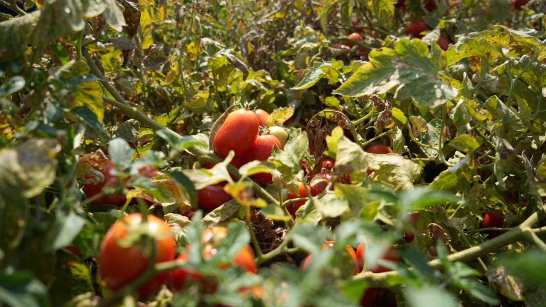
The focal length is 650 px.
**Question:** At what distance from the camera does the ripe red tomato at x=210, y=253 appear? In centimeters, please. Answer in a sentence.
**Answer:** Relative to the camera, the ripe red tomato at x=210, y=253 sits at a depth of 50.9 centimeters.

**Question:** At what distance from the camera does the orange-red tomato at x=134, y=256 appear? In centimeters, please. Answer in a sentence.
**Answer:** Relative to the camera, the orange-red tomato at x=134, y=256 sits at a depth of 48.1 centimeters.

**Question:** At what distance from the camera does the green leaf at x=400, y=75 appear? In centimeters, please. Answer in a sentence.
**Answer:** Relative to the camera, the green leaf at x=400, y=75 sits at a depth of 64.1 centimeters.

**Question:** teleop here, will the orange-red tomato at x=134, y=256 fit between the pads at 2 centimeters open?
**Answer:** no

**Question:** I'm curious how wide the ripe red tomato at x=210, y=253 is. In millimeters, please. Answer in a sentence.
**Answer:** From the image, the width of the ripe red tomato at x=210, y=253 is estimated at 56 millimeters.

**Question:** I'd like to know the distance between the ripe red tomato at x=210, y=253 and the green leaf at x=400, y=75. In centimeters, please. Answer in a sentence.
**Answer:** As the crow flies, the ripe red tomato at x=210, y=253 to the green leaf at x=400, y=75 is 27.0 centimeters.

